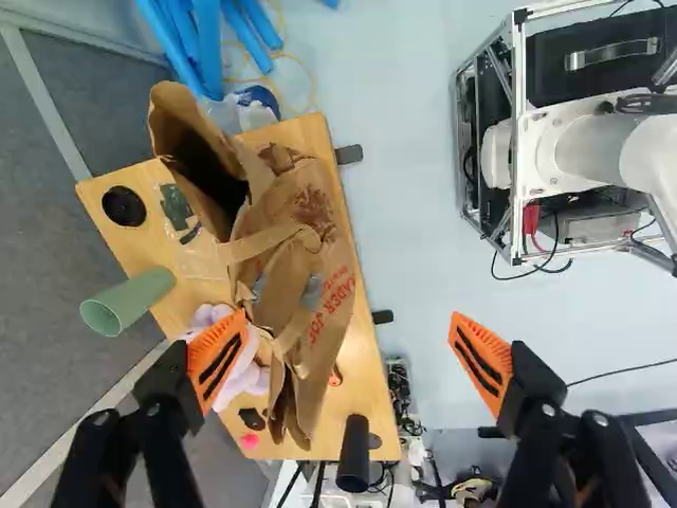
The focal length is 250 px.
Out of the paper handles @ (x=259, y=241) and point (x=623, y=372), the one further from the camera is point (x=623, y=372).
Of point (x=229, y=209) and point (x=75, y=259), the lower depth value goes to point (x=229, y=209).
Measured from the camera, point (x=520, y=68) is 0.490 meters away.
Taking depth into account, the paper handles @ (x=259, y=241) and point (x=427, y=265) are 1.157 meters apart.
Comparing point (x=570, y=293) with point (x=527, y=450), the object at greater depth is point (x=570, y=293).
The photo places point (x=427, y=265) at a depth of 1.300 meters.
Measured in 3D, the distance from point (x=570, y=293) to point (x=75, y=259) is 1.902 meters.
